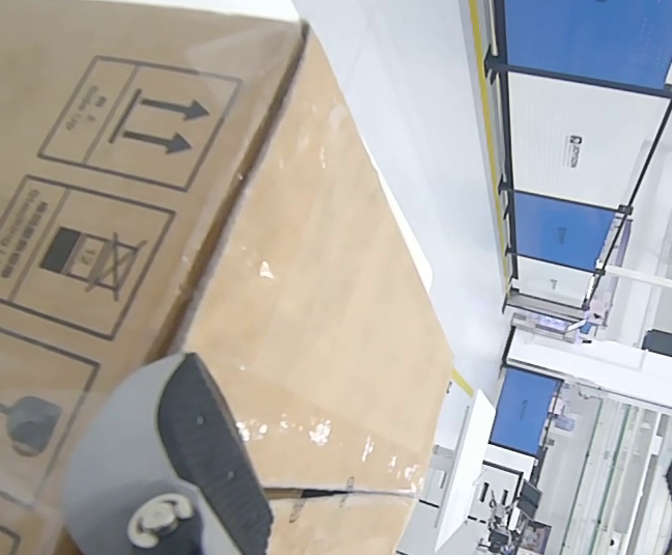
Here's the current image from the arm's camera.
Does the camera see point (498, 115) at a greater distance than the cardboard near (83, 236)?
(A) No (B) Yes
(B) Yes

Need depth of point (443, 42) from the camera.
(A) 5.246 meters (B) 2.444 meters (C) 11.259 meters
(B) 2.444 meters

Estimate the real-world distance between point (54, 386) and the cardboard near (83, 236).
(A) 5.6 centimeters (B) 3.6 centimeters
(B) 3.6 centimeters

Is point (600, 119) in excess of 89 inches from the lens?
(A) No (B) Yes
(B) Yes

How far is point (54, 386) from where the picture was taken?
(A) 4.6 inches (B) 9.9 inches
(A) 4.6 inches

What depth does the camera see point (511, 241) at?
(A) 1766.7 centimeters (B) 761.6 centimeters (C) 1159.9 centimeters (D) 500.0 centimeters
(D) 500.0 centimeters

